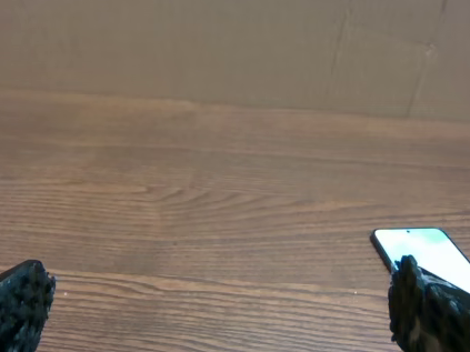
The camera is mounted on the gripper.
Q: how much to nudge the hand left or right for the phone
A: 19.2 cm right
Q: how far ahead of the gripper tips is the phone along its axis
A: 19.5 cm
